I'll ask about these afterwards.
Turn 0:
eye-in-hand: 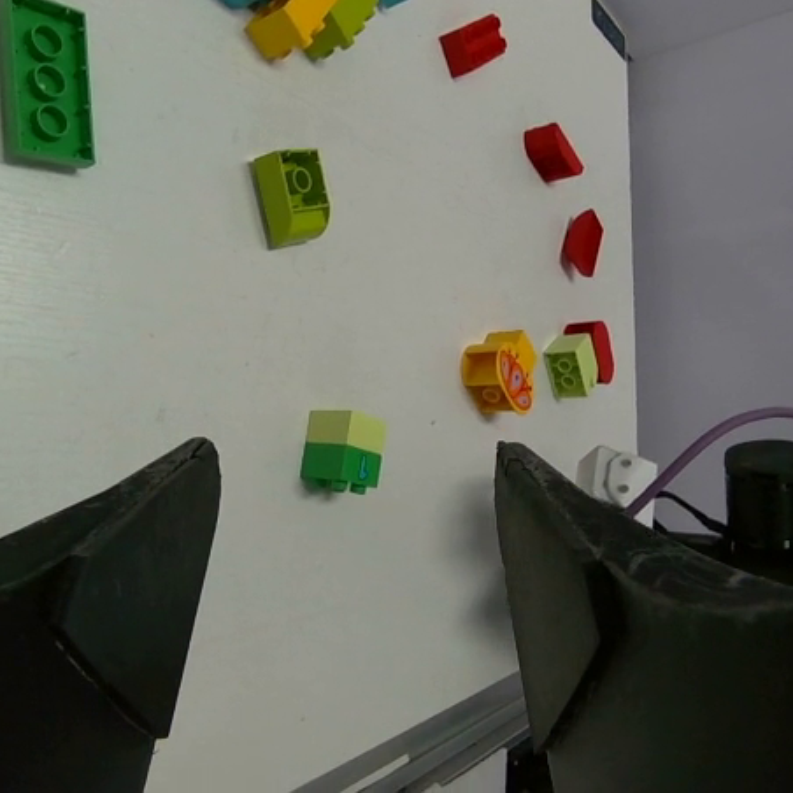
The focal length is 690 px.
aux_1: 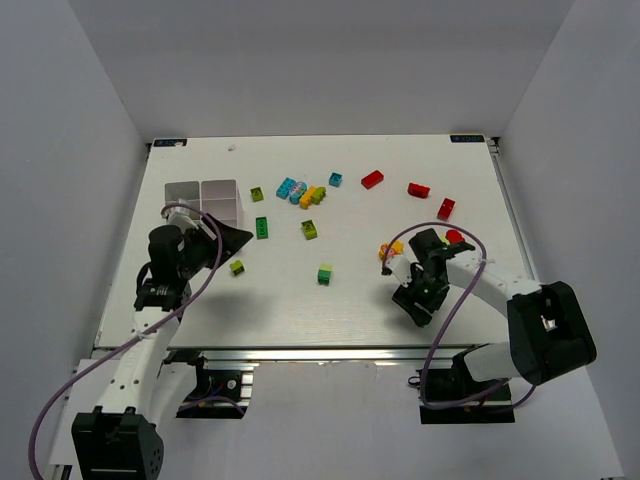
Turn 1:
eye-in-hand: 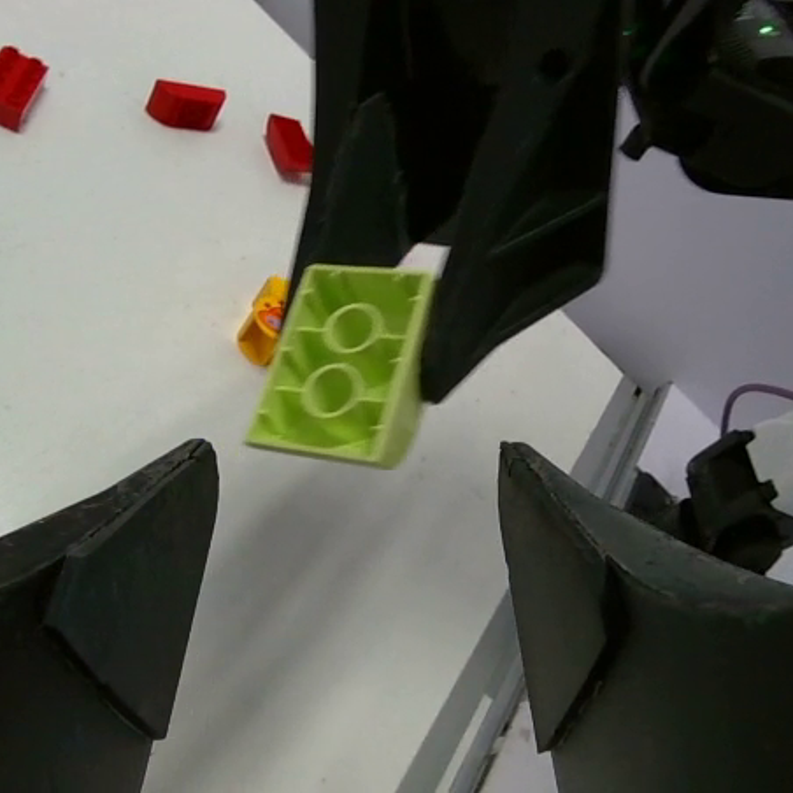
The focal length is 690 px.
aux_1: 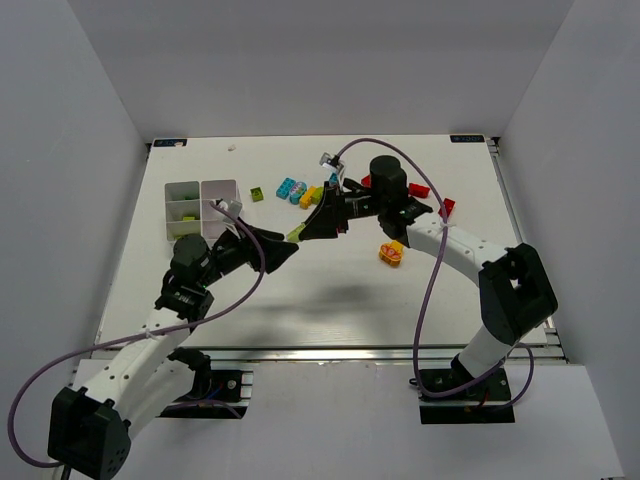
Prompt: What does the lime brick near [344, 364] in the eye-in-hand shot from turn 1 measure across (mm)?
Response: About 33 mm

